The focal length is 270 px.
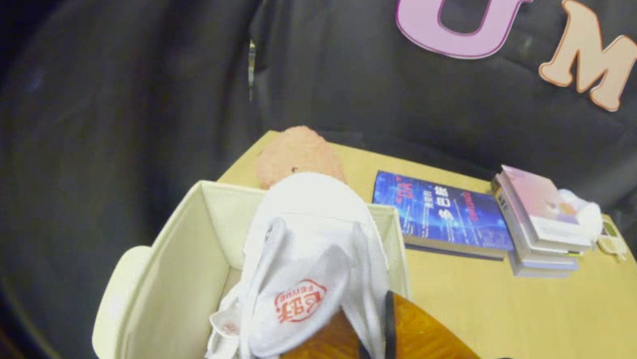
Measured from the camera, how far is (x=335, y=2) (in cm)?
54.7

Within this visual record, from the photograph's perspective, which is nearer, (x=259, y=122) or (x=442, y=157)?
(x=442, y=157)

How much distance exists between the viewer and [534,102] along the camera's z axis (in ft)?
1.688

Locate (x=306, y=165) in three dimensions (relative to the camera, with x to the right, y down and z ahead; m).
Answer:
(-0.020, -0.027, 0.442)

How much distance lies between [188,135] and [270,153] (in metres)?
0.314

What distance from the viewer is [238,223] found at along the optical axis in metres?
0.289

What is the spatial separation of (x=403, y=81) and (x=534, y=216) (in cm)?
48.9

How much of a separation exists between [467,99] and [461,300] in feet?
1.842

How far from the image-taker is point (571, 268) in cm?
32.2

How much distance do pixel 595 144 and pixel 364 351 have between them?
0.926 metres

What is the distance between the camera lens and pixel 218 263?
308mm

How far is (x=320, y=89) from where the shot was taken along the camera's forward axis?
2.325ft

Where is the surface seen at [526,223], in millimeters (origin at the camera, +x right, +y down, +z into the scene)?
(356, 87, 355)

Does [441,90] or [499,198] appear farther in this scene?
[441,90]

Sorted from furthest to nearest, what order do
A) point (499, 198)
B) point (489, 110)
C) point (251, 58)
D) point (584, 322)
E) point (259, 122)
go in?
point (259, 122) → point (251, 58) → point (489, 110) → point (499, 198) → point (584, 322)

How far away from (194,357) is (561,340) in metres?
0.535

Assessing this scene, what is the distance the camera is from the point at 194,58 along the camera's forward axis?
0.536 meters

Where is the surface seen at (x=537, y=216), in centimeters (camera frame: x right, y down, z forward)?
(37.4, 7.1, 34.6)

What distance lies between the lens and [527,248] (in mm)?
332

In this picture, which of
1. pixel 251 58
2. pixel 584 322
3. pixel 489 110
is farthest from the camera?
pixel 251 58

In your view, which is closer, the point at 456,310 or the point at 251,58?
the point at 456,310

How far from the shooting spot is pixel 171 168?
630 millimetres

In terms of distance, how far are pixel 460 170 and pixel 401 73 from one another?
14.79 inches
